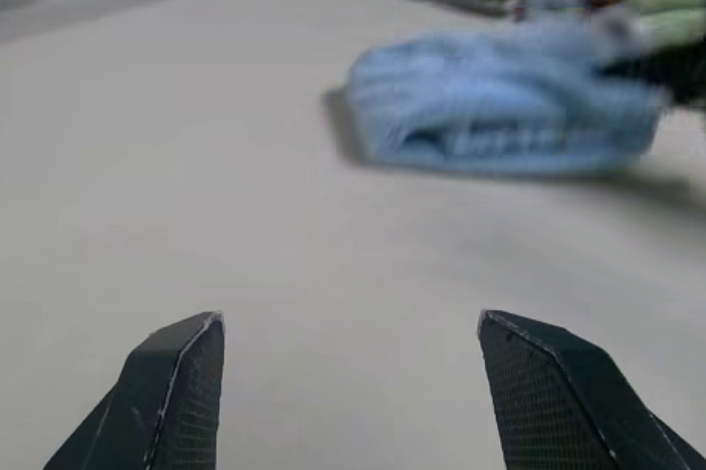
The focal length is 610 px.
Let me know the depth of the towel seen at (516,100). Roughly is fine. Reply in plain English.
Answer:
The camera's distance to the towel seen at (516,100) comes out to 345 millimeters.
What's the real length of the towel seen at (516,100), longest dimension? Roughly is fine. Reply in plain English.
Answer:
The actual length of the towel seen at (516,100) is close to 171 millimeters.
